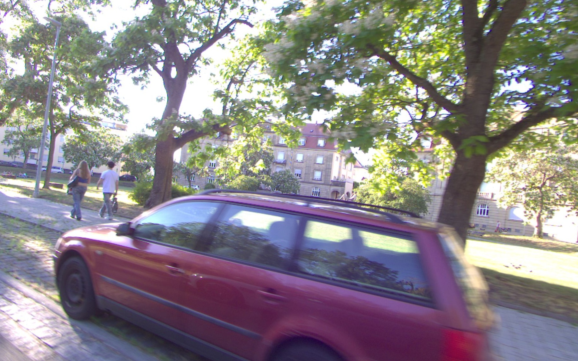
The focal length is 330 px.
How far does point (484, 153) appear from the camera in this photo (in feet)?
19.3

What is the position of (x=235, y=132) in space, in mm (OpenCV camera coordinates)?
(-2489, -2125, 15210)

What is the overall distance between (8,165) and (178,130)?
244 feet

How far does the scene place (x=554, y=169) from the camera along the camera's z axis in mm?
35430

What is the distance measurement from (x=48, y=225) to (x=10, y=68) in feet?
56.7

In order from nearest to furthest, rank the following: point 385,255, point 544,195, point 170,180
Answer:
1. point 385,255
2. point 170,180
3. point 544,195

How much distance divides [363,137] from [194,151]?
9.70 m

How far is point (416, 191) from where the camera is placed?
4350cm

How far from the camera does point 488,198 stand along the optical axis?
60.5 m

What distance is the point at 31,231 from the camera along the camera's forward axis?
6959mm

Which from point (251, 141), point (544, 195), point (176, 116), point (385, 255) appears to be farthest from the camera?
point (544, 195)

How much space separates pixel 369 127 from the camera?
641cm

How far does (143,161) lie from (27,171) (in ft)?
68.7

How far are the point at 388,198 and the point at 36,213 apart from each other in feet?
141

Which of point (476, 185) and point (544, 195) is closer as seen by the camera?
point (476, 185)

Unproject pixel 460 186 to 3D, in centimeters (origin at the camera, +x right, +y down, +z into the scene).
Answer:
(371, 13, 724)

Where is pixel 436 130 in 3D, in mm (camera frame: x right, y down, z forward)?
(3275, -1066, 7466)

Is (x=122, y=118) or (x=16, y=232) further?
(x=122, y=118)

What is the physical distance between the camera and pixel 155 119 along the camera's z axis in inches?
469

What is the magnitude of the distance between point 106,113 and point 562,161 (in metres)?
43.6

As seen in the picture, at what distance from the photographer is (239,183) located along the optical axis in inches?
2205

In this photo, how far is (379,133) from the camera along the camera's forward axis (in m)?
6.33

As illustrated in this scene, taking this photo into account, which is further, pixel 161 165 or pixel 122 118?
pixel 122 118
